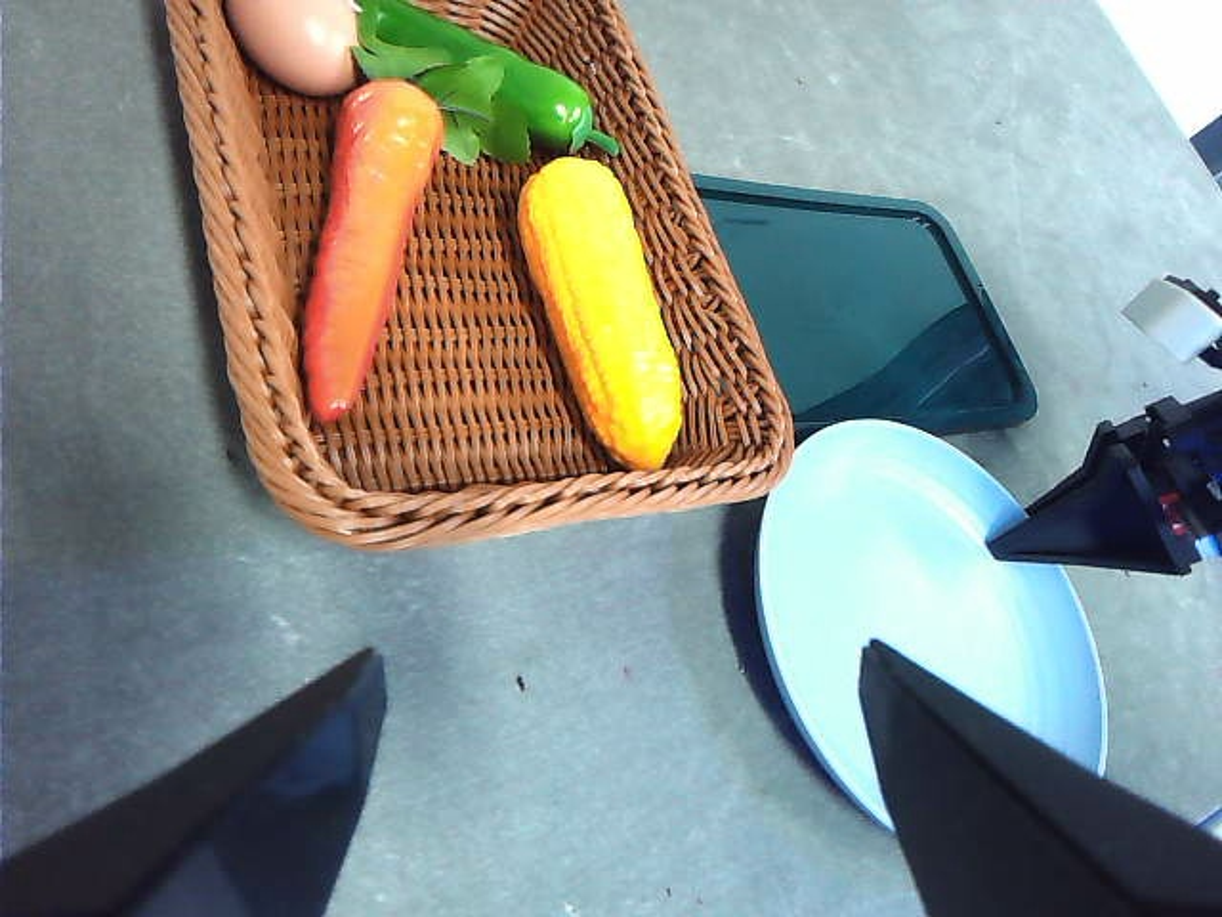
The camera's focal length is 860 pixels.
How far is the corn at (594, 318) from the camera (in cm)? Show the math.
Real size ≈ 4.3 cm
Opposite edges: (554, 332), (657, 298)
Size in the image = √((657 - 554)² + (332 - 298)²) = 108 px
Distance = focal length · real size / size in the image = 860 · 4.3 / 108 = 34.2 cm
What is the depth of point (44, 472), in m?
0.267
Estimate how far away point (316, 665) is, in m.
0.279
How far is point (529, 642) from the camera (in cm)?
31.8
